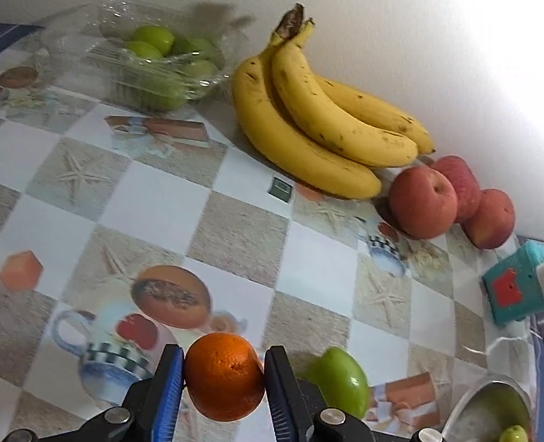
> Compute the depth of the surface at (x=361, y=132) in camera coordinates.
10.7 inches
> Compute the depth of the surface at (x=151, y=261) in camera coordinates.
8.0 inches
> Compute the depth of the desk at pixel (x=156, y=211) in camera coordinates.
8.8 inches
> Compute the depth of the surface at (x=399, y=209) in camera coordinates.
12.0 inches
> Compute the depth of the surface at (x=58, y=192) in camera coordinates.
7.9 inches
